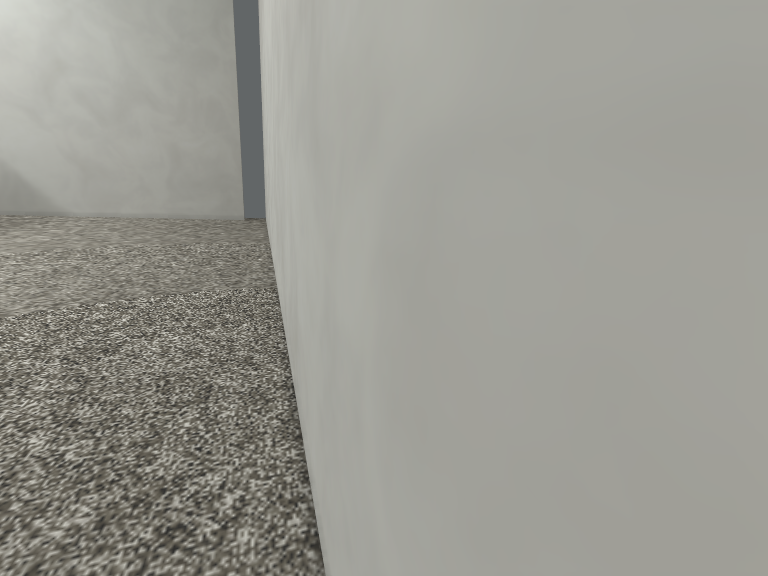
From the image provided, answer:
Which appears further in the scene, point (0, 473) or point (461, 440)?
point (0, 473)

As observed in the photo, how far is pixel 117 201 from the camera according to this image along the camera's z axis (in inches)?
152.56

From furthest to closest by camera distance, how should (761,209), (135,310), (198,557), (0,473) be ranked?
(135,310) → (0,473) → (198,557) → (761,209)

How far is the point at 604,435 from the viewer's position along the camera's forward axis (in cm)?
9.5

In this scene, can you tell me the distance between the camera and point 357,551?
37.8 cm

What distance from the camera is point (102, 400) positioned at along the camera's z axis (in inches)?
39.67

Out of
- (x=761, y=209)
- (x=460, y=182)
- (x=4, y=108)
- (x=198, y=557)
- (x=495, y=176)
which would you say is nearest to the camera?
(x=761, y=209)

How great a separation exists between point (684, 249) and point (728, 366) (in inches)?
0.96

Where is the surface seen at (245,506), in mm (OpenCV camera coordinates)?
(-280, 442, 726)

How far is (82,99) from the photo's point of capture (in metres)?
3.526

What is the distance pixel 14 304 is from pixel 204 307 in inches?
31.14

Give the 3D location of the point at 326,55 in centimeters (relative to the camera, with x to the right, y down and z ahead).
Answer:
(-6.9, -28.0, 43.2)

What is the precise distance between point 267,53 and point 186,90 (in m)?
2.304

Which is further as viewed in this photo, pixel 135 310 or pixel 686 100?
pixel 135 310

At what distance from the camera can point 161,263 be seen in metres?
2.340

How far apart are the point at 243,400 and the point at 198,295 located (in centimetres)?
99.5

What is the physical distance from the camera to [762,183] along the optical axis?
6.4 cm

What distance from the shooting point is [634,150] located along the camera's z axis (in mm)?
85

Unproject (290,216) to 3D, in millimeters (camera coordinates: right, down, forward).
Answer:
(-263, -201, 1011)

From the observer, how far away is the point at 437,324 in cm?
18.4

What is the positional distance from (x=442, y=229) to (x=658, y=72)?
103 millimetres

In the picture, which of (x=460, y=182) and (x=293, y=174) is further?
(x=293, y=174)
